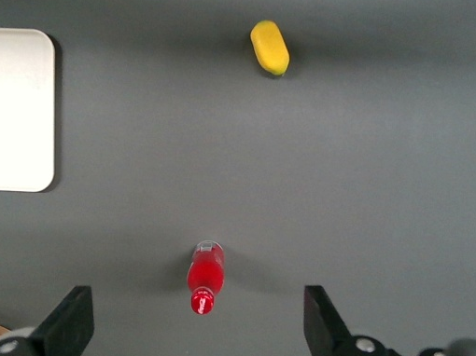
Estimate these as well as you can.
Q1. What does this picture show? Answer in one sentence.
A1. A gray surface seen from above holds a red bottle, a yellow object and part of a white rounded-corner tray or board, with dark gripper fingers at the bottom edge.

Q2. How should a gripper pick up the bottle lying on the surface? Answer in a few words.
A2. Grasp gently across its body.

Q3. From where this photo was taken, how far away is the bottle at (204, 276) (cm)?
A3. 48.8 cm

